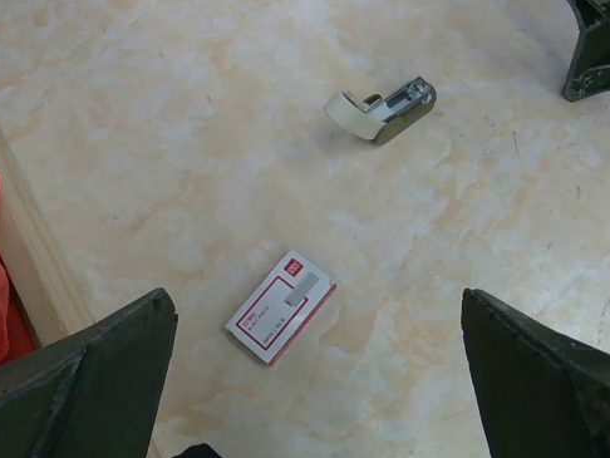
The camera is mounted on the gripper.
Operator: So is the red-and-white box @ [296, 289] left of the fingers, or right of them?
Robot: Left.
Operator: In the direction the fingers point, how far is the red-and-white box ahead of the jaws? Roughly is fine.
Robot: 10 centimeters.
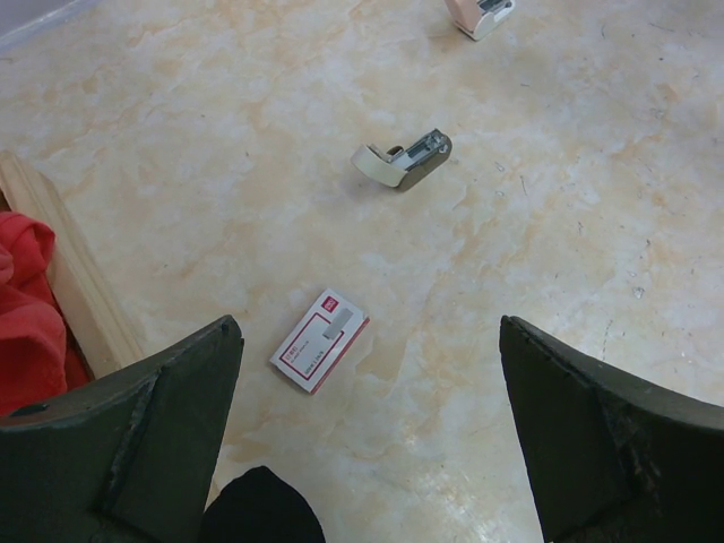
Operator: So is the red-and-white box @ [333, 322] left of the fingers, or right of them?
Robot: Left.
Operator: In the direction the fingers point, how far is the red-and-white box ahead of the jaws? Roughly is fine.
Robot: 10 centimeters.
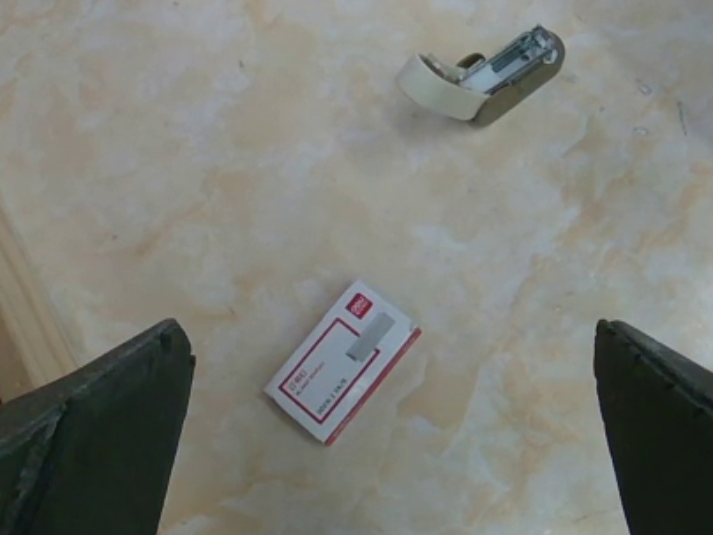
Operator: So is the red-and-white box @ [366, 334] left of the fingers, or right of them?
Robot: Left.
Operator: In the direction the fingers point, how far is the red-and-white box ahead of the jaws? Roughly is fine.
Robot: 9 centimeters.
